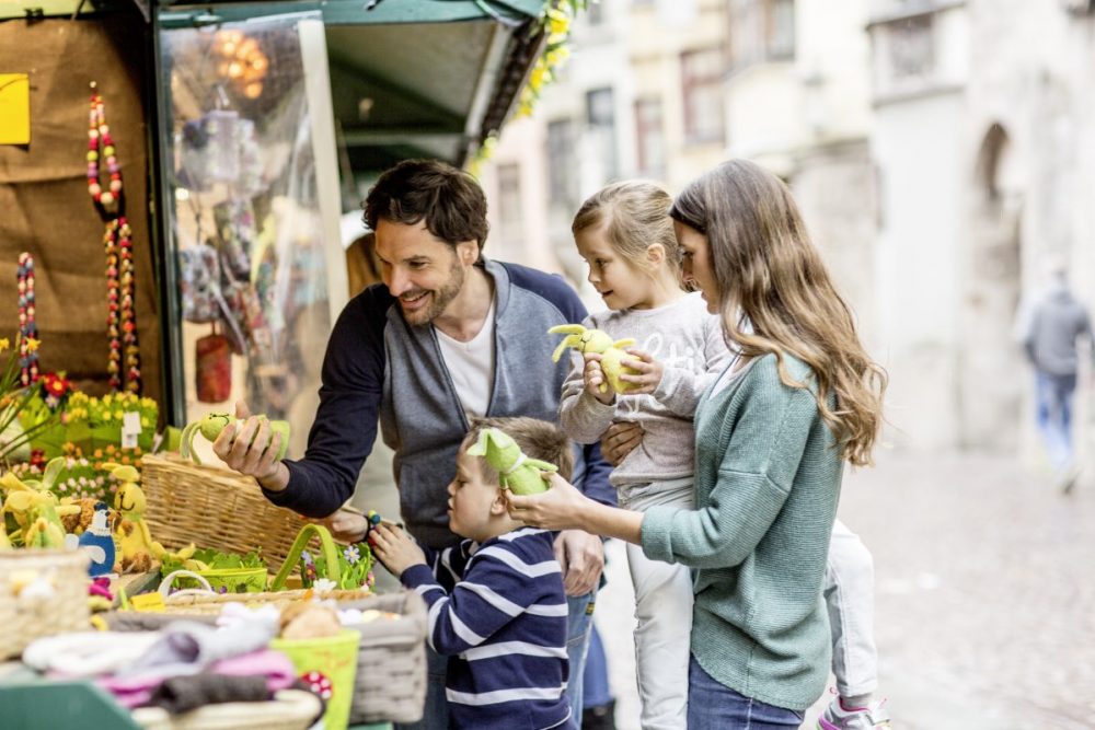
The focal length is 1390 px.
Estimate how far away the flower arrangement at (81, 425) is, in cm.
389.6
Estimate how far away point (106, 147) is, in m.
4.266
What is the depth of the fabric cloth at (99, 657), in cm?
198.3
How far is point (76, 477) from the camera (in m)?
3.652
